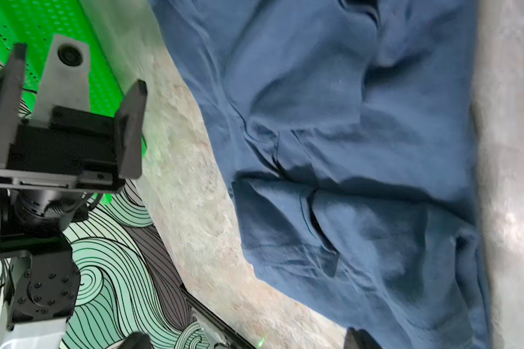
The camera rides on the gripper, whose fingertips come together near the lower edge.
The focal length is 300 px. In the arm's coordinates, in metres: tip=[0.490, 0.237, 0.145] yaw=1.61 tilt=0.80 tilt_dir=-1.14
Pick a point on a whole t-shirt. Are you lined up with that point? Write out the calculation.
Whole t-shirt: at (314, 11)
Where the gripper would land if it went straight down: (409, 148)
Offset right in the image ~ -0.064 m
Offset up in the image ~ 0.057 m
Image right, in the arm's axes = (cos(yaw), sin(yaw)) = (cos(1.61), sin(1.61)) = (-0.039, 0.999)
Image up, in the arm's axes = (-sin(yaw), cos(yaw)) = (-0.999, -0.039)
Move = offset right * image right + offset up * image up = -0.064 * (-0.039, 0.999) + 0.057 * (-0.999, -0.039) = (-0.054, -0.066) m
Goal = tip + move = (0.490, 0.237) + (-0.054, -0.066) = (0.436, 0.171) m
Length of the move = sqrt((-0.054)**2 + (-0.066)**2) = 0.085 m
Lined up (within 0.02 m)? 0.085 >= 0.02, so no
